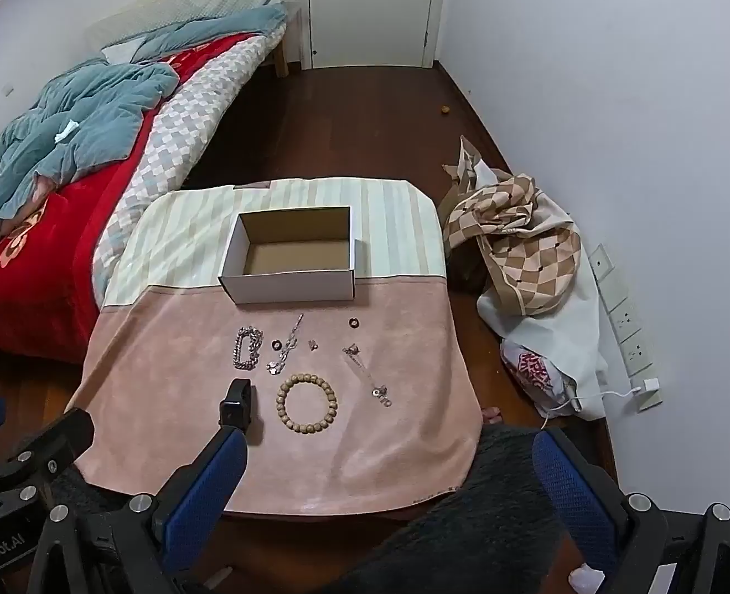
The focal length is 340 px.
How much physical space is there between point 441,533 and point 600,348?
744 millimetres

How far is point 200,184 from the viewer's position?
4.423 feet

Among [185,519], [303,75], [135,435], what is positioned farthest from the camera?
[303,75]

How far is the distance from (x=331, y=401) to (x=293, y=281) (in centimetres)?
16.2

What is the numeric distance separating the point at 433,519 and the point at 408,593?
0.085 metres

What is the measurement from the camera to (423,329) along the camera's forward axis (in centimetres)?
46.5

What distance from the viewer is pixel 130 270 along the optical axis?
51.9cm

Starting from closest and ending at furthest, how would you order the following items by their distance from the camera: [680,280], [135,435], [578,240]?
[135,435] < [680,280] < [578,240]

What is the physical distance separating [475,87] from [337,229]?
5.066 ft

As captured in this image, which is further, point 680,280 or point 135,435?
point 680,280

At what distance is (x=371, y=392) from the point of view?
419 mm

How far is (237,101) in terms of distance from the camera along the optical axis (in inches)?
71.20

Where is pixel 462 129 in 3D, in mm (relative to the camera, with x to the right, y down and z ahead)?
(490, -891, 1590)

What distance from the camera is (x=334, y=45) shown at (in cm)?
193.8

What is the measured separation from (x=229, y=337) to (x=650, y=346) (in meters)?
0.856

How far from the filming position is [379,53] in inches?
79.35

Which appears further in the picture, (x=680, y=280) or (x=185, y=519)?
(x=680, y=280)

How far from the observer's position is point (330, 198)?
0.605 metres

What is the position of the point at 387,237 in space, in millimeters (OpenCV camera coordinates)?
(36, -96, 552)

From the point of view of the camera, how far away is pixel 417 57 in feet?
6.705

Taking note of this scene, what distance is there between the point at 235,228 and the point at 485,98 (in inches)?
59.42

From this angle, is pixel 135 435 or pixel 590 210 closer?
pixel 135 435

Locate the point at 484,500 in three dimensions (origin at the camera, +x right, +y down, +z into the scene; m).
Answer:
(0.119, 0.203, 0.283)
